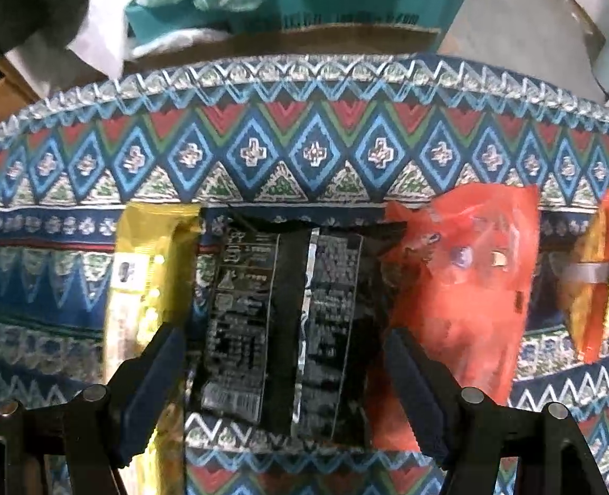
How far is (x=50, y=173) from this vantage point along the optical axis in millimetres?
163

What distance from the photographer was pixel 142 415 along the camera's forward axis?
0.068 metres

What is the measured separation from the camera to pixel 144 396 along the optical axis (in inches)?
2.85

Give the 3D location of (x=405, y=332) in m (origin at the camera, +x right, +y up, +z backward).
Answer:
(0.034, -0.028, -0.104)

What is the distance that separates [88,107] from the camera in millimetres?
169

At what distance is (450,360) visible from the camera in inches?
5.10

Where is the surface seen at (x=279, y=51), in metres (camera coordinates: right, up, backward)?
(-0.022, 0.200, -0.290)

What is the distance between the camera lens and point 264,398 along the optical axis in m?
0.131

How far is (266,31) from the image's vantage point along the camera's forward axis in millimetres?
267

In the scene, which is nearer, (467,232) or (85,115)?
(467,232)

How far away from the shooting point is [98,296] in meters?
0.157

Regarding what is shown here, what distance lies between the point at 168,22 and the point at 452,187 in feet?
0.911

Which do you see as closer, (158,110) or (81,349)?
(81,349)

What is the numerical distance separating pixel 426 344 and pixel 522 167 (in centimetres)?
13.2

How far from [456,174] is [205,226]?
0.143m

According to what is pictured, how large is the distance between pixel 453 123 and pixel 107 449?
0.691ft

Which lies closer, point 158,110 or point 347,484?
point 347,484

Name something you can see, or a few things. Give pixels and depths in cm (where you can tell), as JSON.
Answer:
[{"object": "black snack packet", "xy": [292, 315], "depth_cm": 13.3}, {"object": "yellow biscuit pack", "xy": [140, 304], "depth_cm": 13.0}, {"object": "small orange packet", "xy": [596, 283]}, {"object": "worktop", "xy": [314, 146], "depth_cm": 17.2}]
